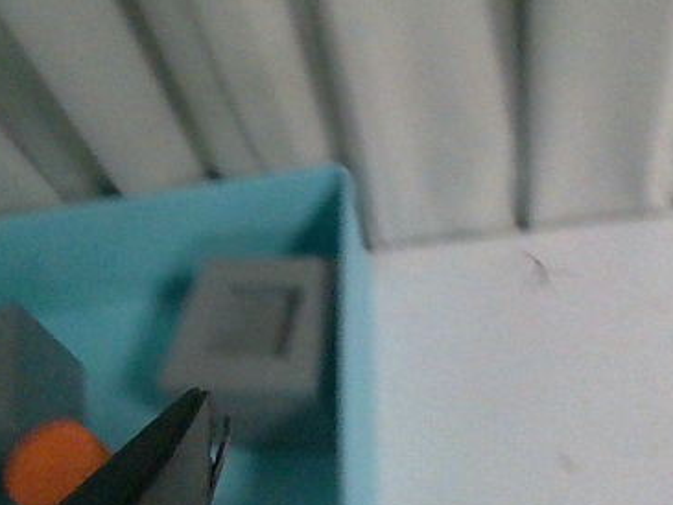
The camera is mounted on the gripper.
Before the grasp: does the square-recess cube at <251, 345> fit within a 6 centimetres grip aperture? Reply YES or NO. NO
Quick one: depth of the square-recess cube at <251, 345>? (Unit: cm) 40.3
